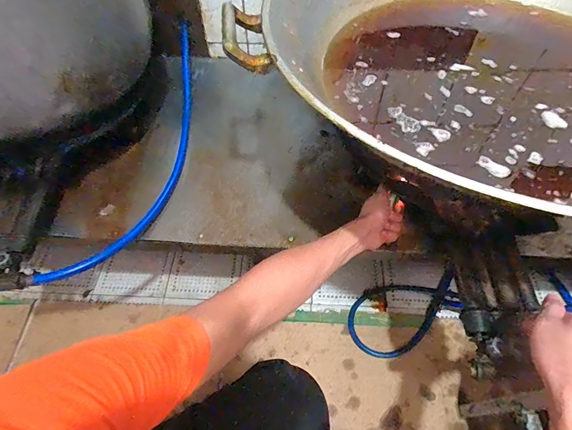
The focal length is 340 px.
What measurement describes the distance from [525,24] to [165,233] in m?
0.837

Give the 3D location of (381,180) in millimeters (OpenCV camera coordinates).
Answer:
(171, -62, 612)

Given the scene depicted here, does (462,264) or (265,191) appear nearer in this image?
(462,264)

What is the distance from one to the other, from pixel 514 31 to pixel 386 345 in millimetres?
757

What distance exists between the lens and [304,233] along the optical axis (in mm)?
676

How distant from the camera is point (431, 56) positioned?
0.636 metres

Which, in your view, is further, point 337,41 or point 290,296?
point 337,41

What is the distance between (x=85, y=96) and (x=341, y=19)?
0.521 metres

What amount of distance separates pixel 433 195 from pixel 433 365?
0.490 metres

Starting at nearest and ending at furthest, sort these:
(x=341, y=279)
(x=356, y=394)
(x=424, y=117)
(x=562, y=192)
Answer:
(x=562, y=192)
(x=424, y=117)
(x=356, y=394)
(x=341, y=279)

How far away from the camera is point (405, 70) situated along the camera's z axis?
607 millimetres

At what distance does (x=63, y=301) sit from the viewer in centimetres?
100.4

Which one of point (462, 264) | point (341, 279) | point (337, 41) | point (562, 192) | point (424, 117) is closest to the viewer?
point (562, 192)

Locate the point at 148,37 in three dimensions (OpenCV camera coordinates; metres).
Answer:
(-0.315, -0.405, 0.785)

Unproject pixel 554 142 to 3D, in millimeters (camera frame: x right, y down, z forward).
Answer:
(390, -105, 498)

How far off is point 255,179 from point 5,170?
1.542ft

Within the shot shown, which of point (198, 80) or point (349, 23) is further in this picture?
point (198, 80)

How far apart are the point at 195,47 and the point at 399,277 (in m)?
0.883

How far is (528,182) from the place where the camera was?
0.452 meters

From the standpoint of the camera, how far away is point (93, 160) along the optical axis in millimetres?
768

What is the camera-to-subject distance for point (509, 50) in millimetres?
661

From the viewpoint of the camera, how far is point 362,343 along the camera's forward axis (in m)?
0.886

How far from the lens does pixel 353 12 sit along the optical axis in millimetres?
707
